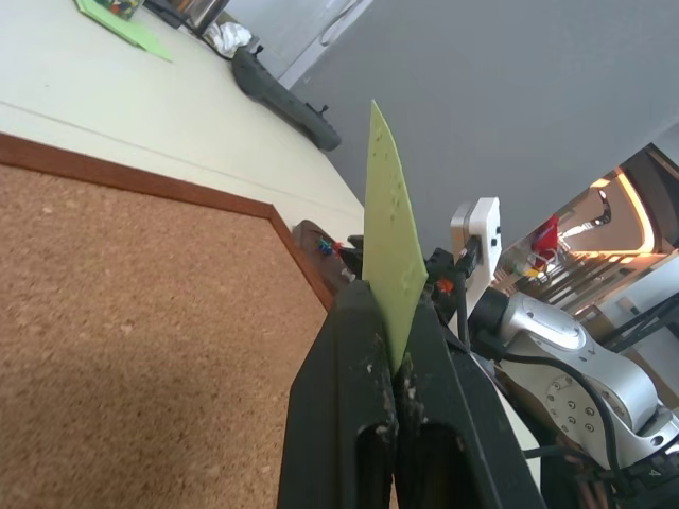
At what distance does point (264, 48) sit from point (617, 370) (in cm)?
68.5

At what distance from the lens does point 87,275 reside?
16.0 centimetres

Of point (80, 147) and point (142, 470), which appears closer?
point (142, 470)

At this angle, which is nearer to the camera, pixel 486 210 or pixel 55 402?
pixel 55 402

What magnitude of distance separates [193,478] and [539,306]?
0.301 meters

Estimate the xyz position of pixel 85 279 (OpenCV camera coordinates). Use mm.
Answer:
(-98, 8, 158)

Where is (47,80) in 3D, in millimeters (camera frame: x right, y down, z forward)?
(-172, -105, 240)

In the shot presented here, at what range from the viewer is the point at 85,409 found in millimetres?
128

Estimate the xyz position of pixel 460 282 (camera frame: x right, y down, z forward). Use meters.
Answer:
(0.081, 0.017, 0.282)

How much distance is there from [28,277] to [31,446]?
59 mm

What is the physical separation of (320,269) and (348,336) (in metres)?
0.279

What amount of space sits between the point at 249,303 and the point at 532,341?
228mm

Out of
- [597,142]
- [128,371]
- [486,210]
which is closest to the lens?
[128,371]

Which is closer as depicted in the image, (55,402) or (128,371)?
(55,402)

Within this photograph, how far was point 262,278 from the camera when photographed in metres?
0.263

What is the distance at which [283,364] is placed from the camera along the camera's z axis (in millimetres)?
220

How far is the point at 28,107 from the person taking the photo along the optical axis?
0.209 metres

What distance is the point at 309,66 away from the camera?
0.877 meters

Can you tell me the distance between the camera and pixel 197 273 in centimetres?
21.4

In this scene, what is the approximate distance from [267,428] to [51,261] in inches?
4.30

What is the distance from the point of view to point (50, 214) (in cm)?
16.6

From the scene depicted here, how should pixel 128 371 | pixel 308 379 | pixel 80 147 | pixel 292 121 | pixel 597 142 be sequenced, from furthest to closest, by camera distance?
pixel 597 142
pixel 292 121
pixel 80 147
pixel 128 371
pixel 308 379

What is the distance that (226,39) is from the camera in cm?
62.0
